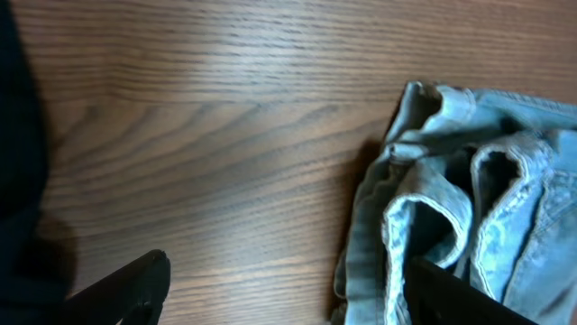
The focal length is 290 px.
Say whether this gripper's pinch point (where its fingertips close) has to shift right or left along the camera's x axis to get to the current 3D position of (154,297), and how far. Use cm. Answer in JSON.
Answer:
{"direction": "left", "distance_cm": 3.9}

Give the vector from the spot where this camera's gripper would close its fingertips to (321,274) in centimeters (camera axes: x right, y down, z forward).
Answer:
(2.7, 6.1, 15.3)

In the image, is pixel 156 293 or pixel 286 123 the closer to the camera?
pixel 156 293

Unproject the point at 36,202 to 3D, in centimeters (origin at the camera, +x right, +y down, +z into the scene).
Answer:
(-14.0, 2.2, 16.0)

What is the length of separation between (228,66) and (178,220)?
0.355 feet

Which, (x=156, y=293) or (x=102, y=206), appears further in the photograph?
(x=102, y=206)

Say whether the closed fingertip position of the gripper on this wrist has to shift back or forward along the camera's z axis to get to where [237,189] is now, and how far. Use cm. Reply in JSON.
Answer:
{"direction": "forward", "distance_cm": 11.0}

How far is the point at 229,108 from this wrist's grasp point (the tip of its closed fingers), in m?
0.121

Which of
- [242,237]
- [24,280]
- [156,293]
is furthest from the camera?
[242,237]

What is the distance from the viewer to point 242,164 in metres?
0.201

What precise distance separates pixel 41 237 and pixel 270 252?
0.149 metres

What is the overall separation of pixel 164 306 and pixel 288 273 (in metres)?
0.097

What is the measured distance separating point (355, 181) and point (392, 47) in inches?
3.97

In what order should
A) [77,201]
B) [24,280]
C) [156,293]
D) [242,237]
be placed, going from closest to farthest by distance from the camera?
[156,293] < [24,280] < [77,201] < [242,237]

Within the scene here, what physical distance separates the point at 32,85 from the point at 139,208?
8.9cm

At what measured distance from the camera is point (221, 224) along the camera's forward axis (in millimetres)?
210

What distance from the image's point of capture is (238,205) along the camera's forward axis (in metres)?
0.209

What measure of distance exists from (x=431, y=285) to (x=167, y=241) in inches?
6.95

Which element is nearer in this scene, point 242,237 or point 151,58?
point 151,58

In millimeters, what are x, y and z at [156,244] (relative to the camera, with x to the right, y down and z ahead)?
(-93, 56, 201)

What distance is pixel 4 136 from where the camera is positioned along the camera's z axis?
149 millimetres

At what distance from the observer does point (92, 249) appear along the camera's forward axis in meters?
0.191

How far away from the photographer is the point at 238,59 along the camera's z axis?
180mm

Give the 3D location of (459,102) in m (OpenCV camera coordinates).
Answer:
(0.122, -0.044, 0.210)

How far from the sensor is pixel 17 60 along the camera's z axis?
149 mm

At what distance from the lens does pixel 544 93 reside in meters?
0.253

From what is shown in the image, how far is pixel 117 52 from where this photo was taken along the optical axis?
0.162 m
